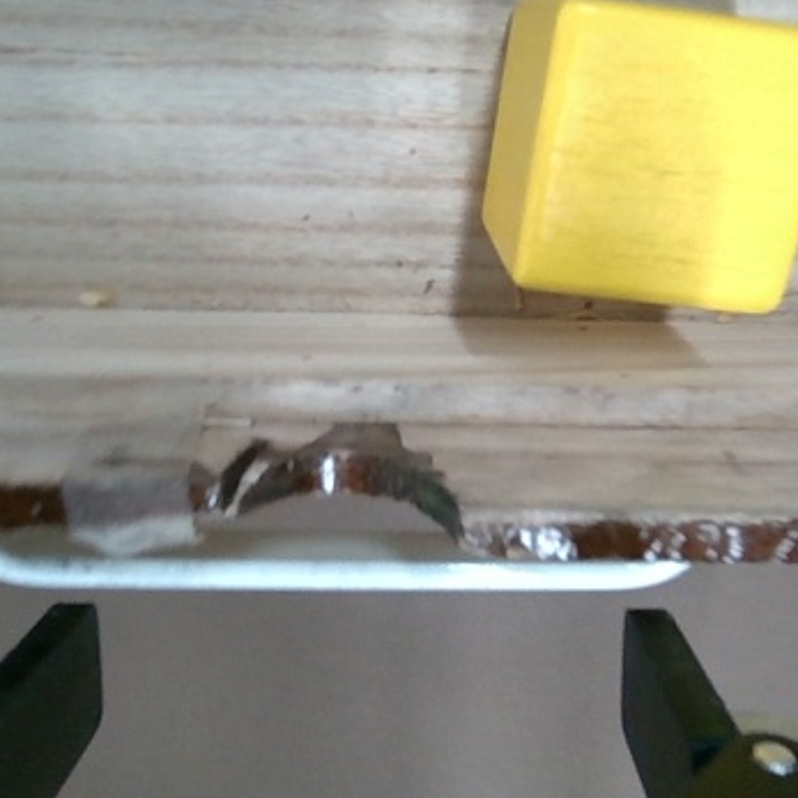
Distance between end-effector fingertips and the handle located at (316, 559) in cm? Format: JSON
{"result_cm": 7.9}

